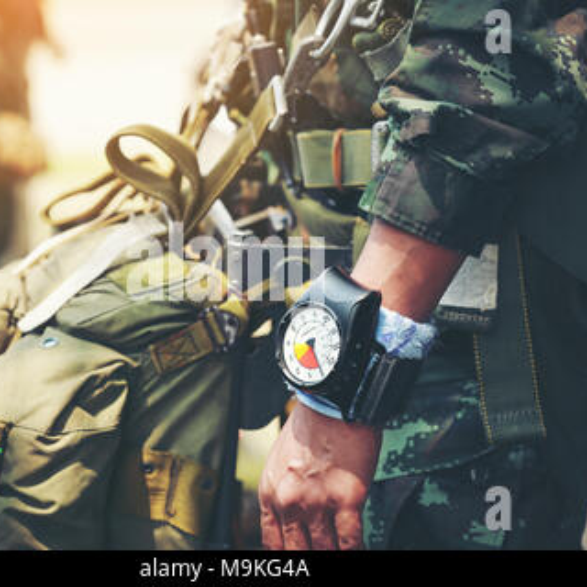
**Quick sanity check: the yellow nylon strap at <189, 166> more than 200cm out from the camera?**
no

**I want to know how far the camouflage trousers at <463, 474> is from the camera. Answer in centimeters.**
84.7cm

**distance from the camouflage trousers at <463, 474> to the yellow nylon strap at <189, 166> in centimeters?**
38.9cm

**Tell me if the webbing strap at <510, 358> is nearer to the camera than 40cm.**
no

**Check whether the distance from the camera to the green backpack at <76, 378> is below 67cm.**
no

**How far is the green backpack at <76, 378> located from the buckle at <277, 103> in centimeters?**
31.6cm

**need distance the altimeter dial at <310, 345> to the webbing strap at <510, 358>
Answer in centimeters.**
18.3cm

